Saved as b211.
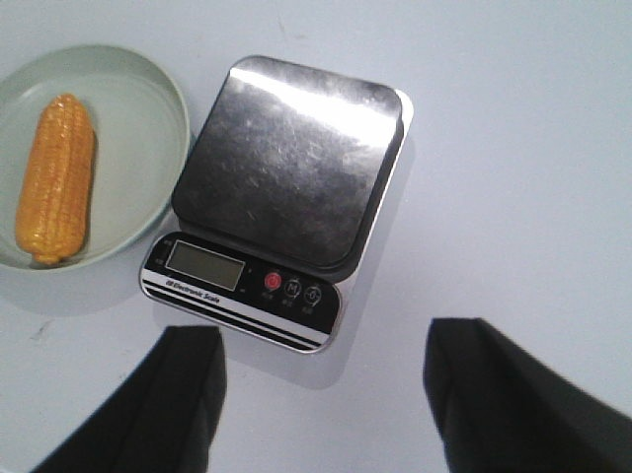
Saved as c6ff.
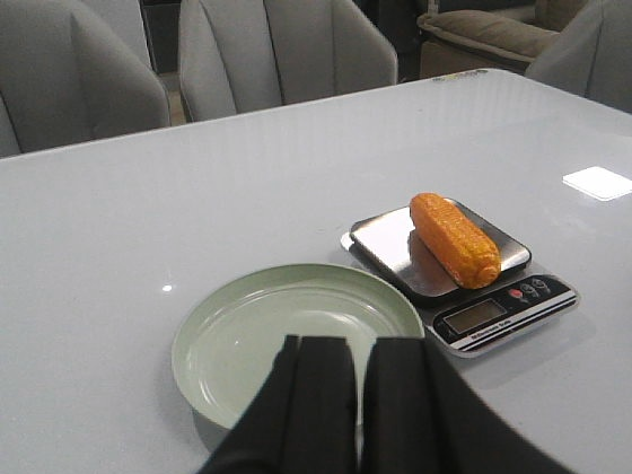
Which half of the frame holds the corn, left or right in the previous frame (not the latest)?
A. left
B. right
A
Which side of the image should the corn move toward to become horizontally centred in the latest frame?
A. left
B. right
A
